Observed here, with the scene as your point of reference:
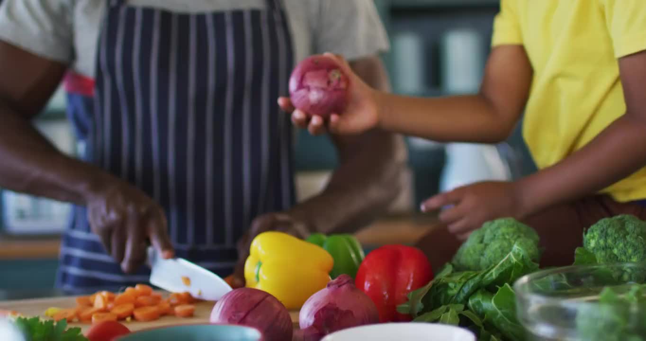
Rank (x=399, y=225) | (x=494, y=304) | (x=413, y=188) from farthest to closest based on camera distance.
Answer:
(x=413, y=188)
(x=399, y=225)
(x=494, y=304)

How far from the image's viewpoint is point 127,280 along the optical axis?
1433mm

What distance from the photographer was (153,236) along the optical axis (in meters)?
1.14

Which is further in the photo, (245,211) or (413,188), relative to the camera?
(413,188)

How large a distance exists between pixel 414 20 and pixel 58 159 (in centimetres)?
211

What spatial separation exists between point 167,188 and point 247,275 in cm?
50

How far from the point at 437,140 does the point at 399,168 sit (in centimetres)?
48

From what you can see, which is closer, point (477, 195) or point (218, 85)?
point (477, 195)

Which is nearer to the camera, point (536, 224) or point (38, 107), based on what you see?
point (536, 224)

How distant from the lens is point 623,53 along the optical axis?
0.87 metres

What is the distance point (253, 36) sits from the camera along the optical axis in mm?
1443

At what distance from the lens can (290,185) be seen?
1.54m

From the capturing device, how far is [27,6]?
139 centimetres

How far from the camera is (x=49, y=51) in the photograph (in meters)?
1.39

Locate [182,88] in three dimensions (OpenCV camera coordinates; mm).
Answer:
(-275, -160, 1426)

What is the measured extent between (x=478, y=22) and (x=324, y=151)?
0.87 metres

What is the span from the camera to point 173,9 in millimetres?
1435

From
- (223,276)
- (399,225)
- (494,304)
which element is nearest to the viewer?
(494,304)

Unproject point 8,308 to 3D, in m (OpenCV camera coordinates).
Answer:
(-0.45, 0.20, 1.04)

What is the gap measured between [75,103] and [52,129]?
1.54 m

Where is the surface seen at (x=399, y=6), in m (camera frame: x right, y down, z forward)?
(0.33, -0.69, 3.09)

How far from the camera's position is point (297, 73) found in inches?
40.0

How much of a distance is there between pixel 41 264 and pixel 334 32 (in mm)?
1564
